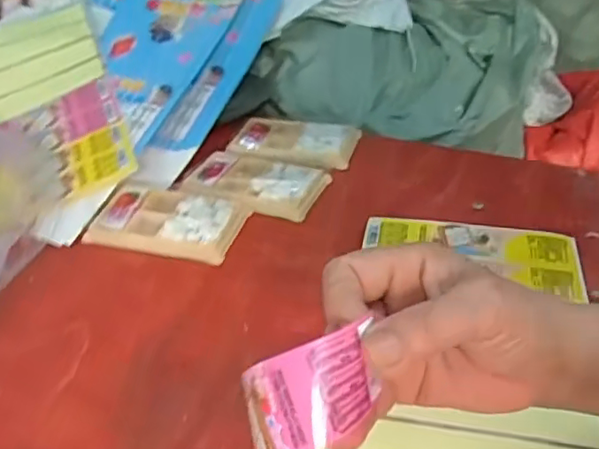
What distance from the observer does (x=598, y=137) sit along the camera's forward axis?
0.973m

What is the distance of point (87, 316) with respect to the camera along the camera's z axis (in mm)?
472

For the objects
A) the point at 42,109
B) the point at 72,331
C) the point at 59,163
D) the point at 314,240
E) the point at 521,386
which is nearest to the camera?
the point at 521,386

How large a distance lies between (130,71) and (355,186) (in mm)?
283

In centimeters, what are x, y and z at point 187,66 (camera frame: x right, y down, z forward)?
(-12.2, -17.2, 66.4)

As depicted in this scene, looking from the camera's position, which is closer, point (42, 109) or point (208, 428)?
point (208, 428)

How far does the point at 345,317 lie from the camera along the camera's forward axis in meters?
0.244

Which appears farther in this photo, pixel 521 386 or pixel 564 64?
pixel 564 64

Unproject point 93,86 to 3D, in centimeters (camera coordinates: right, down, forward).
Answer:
(-22.2, -14.9, 65.7)

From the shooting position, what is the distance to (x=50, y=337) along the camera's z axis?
45.7 cm

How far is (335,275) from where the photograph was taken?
0.259 m

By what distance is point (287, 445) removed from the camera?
228 mm

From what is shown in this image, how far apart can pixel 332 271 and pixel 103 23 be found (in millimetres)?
594

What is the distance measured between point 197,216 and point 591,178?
0.373 metres

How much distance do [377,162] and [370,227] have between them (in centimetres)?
12.3

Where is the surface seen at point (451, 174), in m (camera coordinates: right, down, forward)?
(0.152, -0.050, 0.607)

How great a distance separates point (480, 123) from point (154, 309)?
1.545 feet

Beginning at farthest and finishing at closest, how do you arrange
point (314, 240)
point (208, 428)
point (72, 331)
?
point (314, 240), point (72, 331), point (208, 428)

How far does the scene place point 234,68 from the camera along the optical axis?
0.671 meters

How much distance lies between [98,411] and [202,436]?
76 millimetres

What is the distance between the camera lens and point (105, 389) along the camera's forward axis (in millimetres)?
418

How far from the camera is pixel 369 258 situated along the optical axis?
0.871 ft

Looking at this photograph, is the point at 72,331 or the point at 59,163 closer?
the point at 72,331
